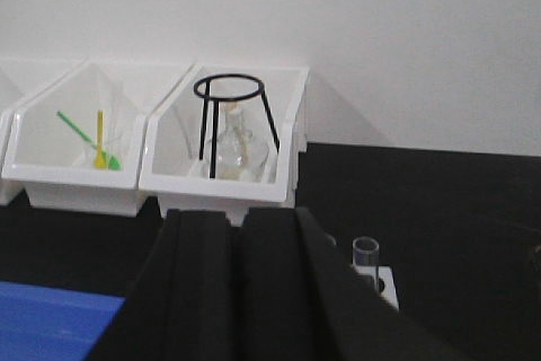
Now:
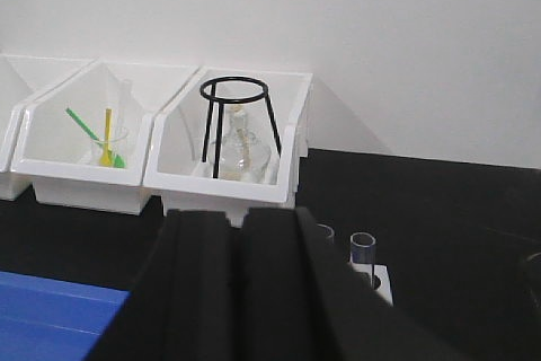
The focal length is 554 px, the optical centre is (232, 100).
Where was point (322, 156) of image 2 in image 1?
[322, 150]
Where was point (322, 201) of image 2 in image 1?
[323, 197]
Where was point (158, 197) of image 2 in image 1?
[154, 199]
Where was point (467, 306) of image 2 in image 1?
[474, 301]
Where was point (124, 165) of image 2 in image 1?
[119, 166]
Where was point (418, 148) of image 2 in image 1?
[419, 140]
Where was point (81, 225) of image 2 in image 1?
[77, 229]
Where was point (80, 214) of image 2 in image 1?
[75, 219]
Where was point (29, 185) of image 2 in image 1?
[22, 190]
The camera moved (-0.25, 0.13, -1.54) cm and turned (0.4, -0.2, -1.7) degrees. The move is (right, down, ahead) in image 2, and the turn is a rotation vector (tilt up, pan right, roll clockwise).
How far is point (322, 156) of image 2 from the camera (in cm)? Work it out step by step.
In image 1: (322, 150)
Lens distortion: small
Without the rotation = (322, 150) rotated by (-0.4, 0.2, 1.7) degrees = (322, 157)
Shift in y = 157 - 156 = 1 px, too small to triangulate
Depth by eye ~ 77.2 cm
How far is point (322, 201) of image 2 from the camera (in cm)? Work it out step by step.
In image 1: (323, 197)
Lens distortion: small
Without the rotation = (323, 197) rotated by (-0.4, 0.2, 1.7) degrees = (322, 204)
Shift in y = 204 - 201 = 3 px, too small to triangulate
Depth by eye ~ 66.4 cm
